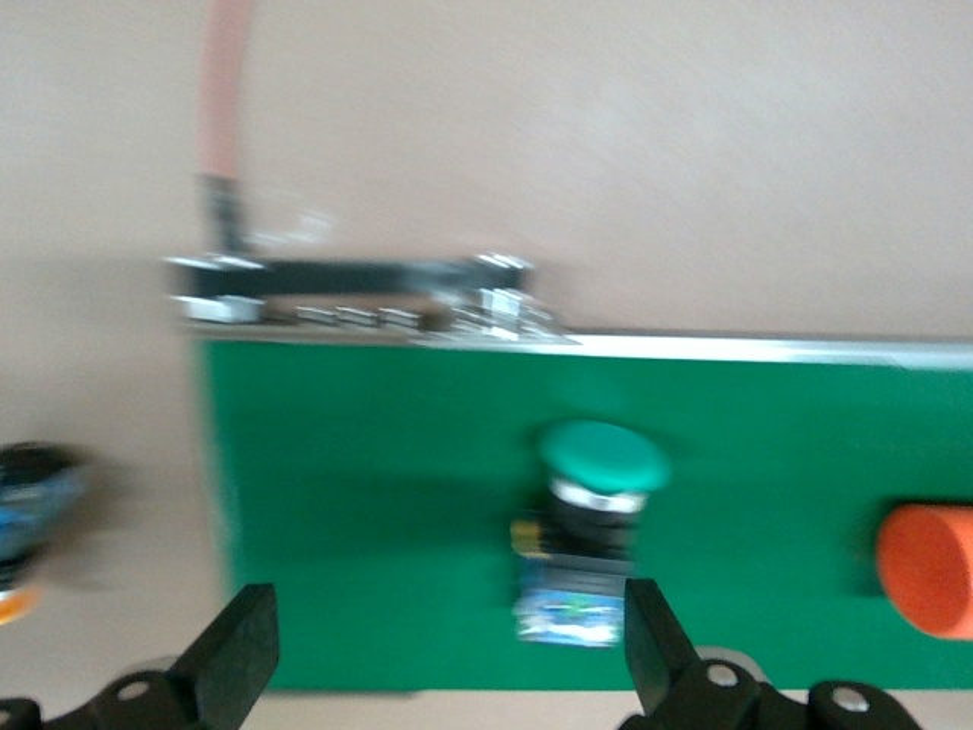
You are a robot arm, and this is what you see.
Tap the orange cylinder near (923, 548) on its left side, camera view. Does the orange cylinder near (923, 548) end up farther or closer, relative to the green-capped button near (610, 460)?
farther

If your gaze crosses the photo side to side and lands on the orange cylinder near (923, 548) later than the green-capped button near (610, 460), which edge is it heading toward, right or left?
right

